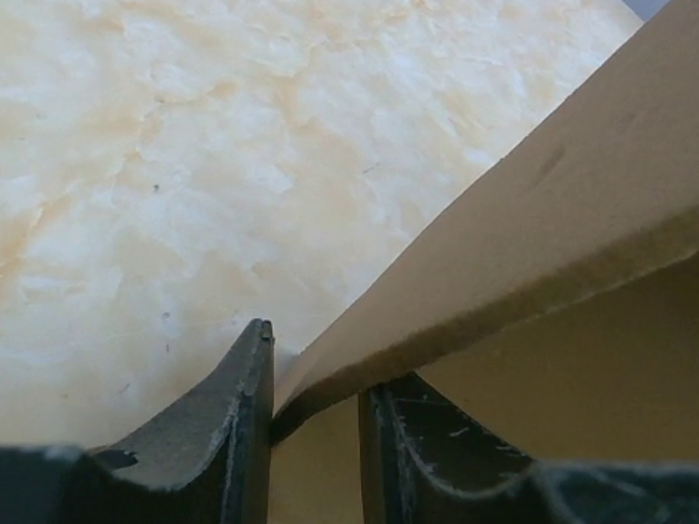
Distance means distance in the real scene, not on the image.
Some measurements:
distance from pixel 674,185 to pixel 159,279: 190 mm
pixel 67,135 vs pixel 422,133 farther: Pixel 422,133
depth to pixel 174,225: 239 mm
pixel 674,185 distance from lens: 63 mm
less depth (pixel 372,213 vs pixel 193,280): Pixel 193,280
